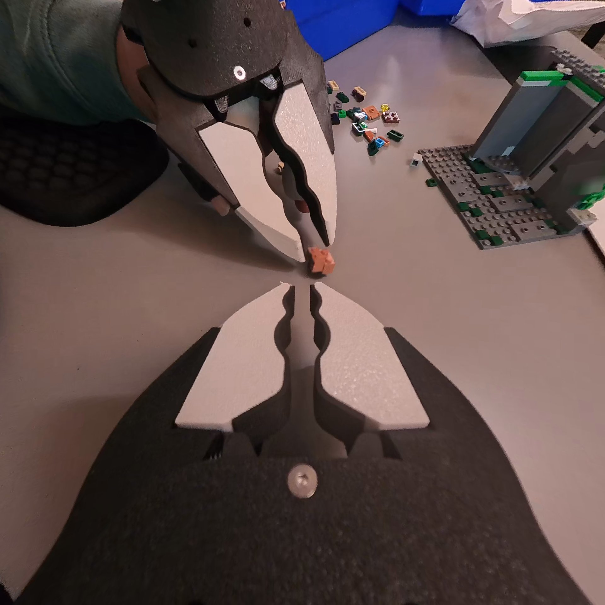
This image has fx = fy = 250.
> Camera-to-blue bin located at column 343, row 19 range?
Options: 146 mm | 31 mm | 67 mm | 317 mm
317 mm
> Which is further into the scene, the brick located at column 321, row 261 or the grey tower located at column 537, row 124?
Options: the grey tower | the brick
the grey tower
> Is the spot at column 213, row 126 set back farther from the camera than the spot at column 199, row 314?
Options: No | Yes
No
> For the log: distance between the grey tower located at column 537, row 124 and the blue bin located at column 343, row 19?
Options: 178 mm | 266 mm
266 mm
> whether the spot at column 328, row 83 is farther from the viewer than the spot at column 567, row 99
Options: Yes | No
Yes
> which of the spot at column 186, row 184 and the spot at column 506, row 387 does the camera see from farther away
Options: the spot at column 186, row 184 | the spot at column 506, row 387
the spot at column 186, row 184
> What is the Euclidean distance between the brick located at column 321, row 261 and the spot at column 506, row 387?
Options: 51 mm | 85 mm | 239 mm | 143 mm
143 mm
